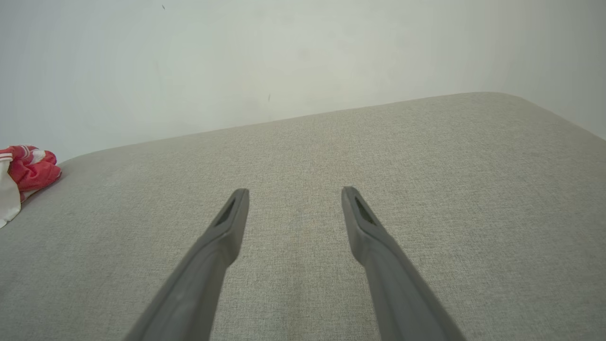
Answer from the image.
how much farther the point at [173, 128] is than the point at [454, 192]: 465 millimetres
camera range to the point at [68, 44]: 559 millimetres
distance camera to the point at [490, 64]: 551 millimetres
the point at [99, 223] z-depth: 285 millimetres
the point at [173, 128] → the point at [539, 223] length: 807 millimetres
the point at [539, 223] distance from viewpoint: 186 millimetres
